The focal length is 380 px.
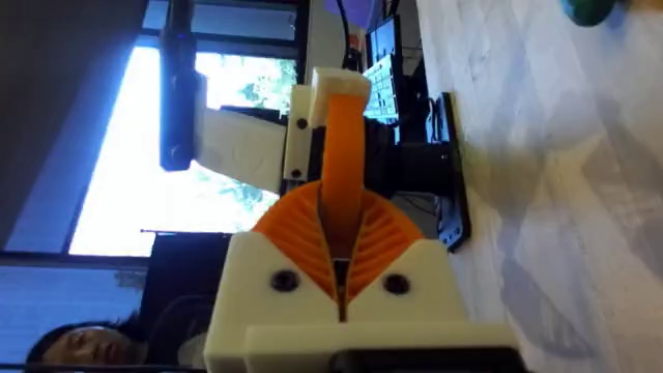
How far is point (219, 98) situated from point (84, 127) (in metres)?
0.936

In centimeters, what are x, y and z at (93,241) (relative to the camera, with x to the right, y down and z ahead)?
(-149.4, 37.5, 233.3)

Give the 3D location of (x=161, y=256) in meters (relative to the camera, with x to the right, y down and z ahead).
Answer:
(-0.867, 0.374, 1.878)

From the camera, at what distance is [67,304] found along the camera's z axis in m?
2.094

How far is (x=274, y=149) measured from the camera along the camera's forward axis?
1.038ft

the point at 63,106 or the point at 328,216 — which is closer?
the point at 328,216

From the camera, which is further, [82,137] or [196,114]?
[82,137]

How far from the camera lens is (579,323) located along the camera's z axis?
0.791 ft

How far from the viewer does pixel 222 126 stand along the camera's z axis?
33.1 cm

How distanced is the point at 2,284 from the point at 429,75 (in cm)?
262.2

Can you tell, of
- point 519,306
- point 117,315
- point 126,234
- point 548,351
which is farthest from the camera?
point 126,234

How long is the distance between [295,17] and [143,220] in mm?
1997

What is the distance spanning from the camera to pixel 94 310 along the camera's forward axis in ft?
6.865

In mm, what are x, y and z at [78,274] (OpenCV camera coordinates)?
(-1481, 534, 2174)

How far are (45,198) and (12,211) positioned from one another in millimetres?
183

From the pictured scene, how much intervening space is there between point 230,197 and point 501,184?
246.4cm

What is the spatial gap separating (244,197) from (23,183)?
1371 mm

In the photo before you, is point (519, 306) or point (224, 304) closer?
point (224, 304)

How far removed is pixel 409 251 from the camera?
12.9 cm

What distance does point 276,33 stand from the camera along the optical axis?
3.175m

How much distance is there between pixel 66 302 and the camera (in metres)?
2.096

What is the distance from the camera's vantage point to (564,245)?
0.853 feet

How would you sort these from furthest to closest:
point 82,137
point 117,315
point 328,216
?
point 82,137
point 117,315
point 328,216
